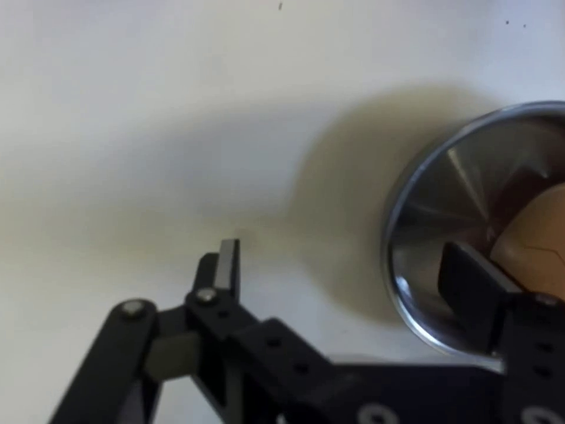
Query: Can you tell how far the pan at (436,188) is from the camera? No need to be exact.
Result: approximately 17 cm
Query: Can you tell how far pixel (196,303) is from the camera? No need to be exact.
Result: approximately 11 cm
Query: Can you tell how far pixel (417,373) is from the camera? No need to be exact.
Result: approximately 10 cm
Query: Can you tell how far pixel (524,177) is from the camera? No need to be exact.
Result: approximately 17 cm
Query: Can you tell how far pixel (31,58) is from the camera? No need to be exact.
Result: approximately 17 cm
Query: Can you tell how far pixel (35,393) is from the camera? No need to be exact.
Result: approximately 21 cm
